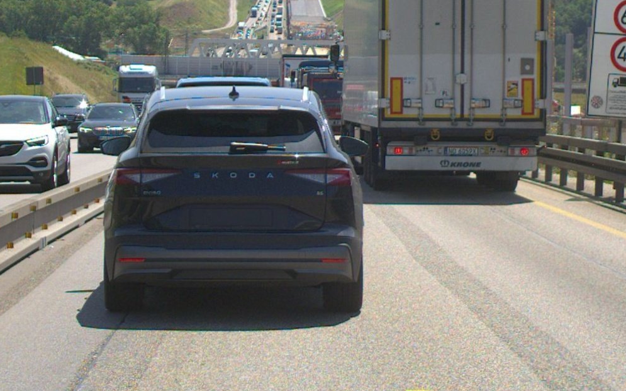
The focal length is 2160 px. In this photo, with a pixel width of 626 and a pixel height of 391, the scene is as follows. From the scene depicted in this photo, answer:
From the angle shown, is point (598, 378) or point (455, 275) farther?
point (455, 275)

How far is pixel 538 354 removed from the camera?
515 inches

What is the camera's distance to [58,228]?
22418 millimetres

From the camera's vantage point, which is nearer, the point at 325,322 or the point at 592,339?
the point at 592,339

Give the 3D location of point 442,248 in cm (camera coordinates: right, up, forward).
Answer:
(133, -54, 2217)

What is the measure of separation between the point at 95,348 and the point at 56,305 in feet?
8.84

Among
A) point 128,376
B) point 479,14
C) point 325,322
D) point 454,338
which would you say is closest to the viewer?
point 128,376

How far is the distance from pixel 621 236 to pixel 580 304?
8.37 meters

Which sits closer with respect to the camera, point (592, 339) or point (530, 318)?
point (592, 339)

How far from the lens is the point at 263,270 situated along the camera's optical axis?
13.9 metres

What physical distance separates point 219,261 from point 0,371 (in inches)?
93.5

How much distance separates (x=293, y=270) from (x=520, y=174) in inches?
851

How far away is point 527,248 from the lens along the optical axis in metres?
22.2

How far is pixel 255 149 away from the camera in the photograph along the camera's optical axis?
46.3ft

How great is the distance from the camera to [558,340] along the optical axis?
13.9 metres

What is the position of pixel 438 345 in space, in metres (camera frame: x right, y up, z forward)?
(0.78, -0.92, 13.43)

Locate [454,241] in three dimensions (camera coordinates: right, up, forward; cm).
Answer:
(152, -49, 2321)

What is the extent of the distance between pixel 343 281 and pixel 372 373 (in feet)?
6.88

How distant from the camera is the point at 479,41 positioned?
32906mm

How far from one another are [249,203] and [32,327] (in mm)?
1700

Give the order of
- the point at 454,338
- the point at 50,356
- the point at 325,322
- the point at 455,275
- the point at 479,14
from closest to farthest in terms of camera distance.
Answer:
the point at 50,356 < the point at 454,338 < the point at 325,322 < the point at 455,275 < the point at 479,14

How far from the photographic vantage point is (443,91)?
32.9 m

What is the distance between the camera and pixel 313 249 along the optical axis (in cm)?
1404
